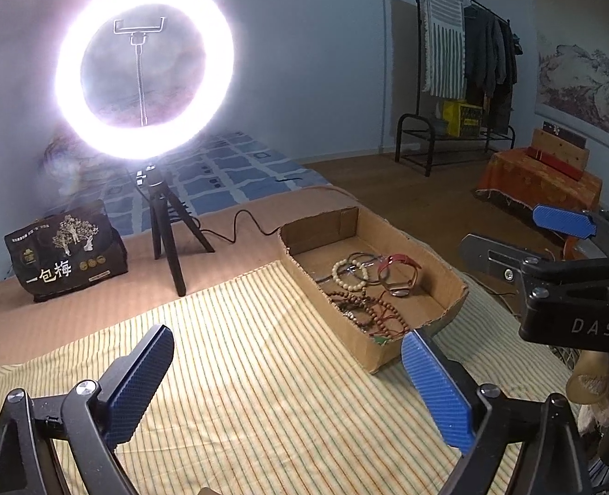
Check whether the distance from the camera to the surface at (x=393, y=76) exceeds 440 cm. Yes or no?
No.
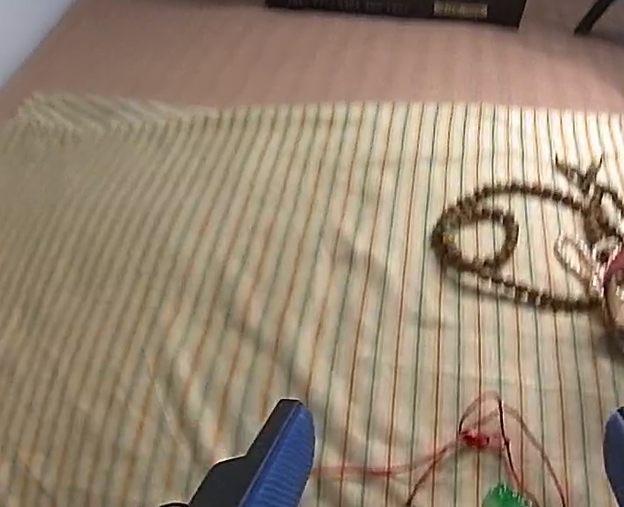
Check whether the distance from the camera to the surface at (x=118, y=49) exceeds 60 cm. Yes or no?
No.
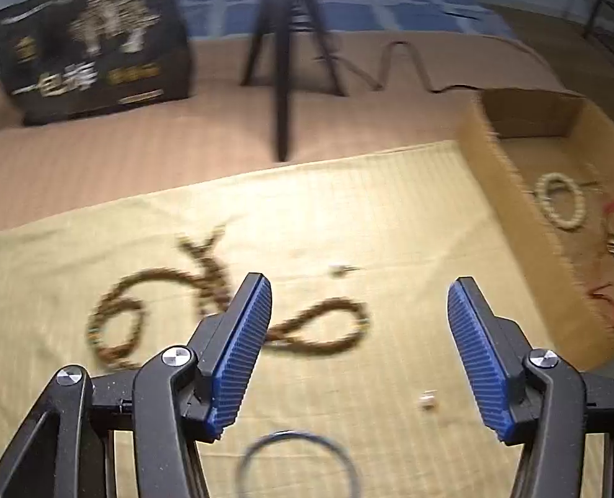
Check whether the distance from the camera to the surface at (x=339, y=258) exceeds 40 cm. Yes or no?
No.
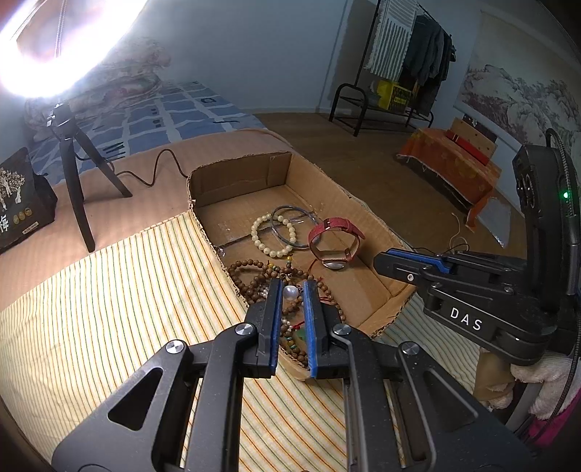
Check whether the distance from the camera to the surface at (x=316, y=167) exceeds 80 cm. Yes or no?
No.
